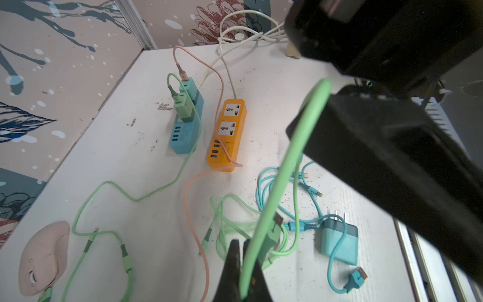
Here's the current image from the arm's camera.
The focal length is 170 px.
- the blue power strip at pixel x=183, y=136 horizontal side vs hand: Left.
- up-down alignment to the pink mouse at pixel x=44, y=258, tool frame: 7.6 inches down.
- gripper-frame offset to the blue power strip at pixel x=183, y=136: 4.8 inches to the left, then 2.2 inches down, then 10.8 inches forward.
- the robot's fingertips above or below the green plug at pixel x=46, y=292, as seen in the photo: Above.
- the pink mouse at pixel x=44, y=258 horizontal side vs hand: Left.
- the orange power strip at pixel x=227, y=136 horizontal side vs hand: Left.
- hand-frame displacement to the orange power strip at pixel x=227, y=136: 1.0 inches to the left, then 1.9 inches down, then 10.0 inches forward.
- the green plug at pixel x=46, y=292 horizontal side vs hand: Left.
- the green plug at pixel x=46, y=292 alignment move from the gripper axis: 12.5 inches to the left, then 9.2 inches down.
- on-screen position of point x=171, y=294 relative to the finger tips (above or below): Below.
